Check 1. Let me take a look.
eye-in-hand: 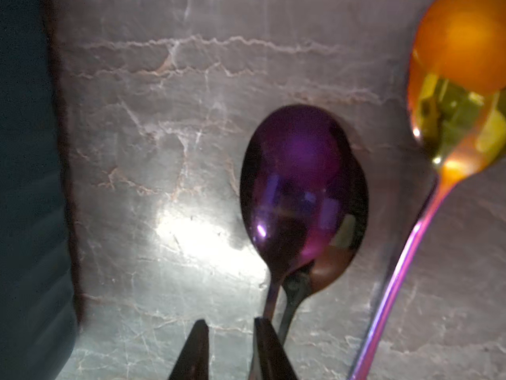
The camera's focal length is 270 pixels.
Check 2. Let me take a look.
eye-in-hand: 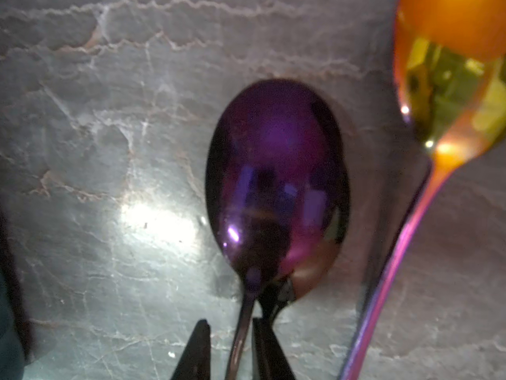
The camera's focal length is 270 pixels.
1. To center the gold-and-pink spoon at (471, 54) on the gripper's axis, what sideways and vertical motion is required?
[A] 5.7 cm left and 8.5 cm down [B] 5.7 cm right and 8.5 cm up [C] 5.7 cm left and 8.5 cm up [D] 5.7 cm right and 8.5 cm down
B
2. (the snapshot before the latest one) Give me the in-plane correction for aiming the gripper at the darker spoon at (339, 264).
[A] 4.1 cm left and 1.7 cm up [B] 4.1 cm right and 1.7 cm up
B
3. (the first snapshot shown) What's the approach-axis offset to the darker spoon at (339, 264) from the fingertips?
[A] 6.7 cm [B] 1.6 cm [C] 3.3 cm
B
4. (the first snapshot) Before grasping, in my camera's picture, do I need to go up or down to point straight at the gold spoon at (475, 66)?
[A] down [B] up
B
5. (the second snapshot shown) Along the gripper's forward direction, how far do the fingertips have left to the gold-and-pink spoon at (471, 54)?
0.8 cm
